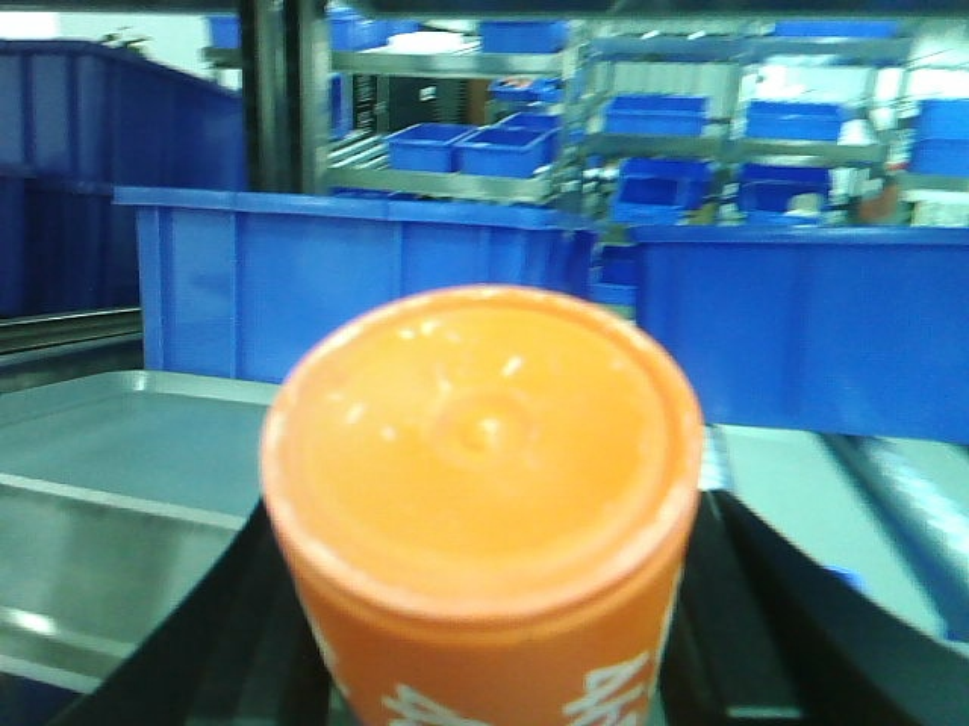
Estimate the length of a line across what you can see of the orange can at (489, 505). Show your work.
True span ≈ 4.4 cm
Edges: (267, 505), (698, 505)
Span in pixels = 698 - 267 = 431 px
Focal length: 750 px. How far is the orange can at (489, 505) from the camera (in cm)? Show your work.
Distance = focal length × true span / span in pixels = 750 × 4.4 / 431 = 7.7 cm
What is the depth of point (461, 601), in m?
0.07
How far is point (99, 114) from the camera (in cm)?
84.9
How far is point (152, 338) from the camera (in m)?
0.59
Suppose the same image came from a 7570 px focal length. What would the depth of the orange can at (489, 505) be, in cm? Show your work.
Distance = focal length × true span / span in pixels = 7570 × 4.4 / 431 = 77.3 cm
